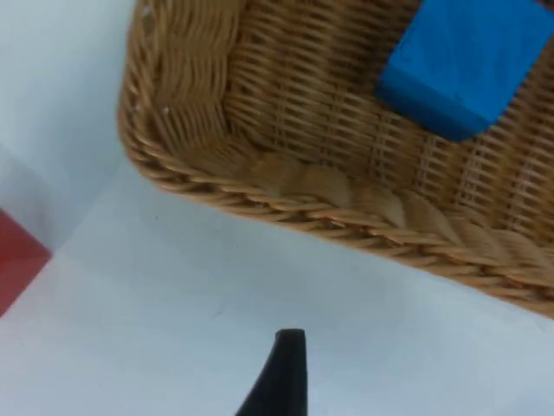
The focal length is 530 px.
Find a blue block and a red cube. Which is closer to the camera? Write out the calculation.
Blue block: at (464, 66), depth ≈ 21.8 cm
Red cube: at (16, 260), depth ≈ 26.5 cm
Depths: 21.8 < 26.5
Closer: blue block
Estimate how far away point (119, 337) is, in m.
0.29
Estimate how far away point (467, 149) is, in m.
0.27
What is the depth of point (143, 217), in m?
0.29
